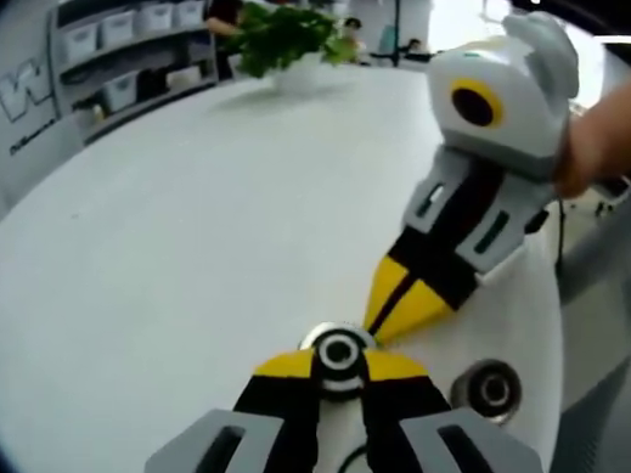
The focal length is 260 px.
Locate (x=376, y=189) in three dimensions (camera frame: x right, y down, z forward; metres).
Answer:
(0.065, -0.051, 0.271)

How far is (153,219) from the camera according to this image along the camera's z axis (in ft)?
0.830

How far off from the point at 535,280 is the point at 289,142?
36.7cm

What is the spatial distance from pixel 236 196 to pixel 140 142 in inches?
17.07

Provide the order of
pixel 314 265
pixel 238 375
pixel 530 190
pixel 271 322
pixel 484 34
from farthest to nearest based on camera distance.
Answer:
pixel 484 34, pixel 314 265, pixel 271 322, pixel 238 375, pixel 530 190

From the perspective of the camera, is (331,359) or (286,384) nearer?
(286,384)

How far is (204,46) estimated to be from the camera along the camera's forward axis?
2.028 metres

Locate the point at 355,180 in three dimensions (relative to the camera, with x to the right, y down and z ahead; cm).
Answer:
(4.5, -6.3, 28.6)

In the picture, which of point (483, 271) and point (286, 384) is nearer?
point (286, 384)

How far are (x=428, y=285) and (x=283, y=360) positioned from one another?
0.077m

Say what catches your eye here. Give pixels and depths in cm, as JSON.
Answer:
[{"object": "small metal wheel", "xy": [338, 352], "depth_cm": 12.5}]

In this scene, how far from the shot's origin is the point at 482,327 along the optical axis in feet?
0.469

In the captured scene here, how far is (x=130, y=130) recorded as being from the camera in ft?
2.010

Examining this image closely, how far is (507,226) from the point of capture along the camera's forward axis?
99mm

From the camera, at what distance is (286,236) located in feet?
0.730

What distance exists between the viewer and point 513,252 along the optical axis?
0.094 m

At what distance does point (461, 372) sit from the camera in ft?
0.404

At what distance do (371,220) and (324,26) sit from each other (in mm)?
599
